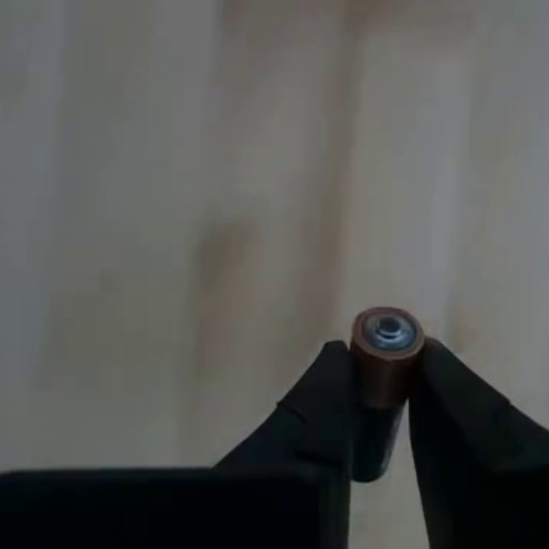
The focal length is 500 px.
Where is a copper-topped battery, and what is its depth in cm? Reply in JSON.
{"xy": [388, 333], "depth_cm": 10.5}
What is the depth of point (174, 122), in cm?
16.4
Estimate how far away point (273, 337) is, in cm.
17.4
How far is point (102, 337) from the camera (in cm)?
16.2
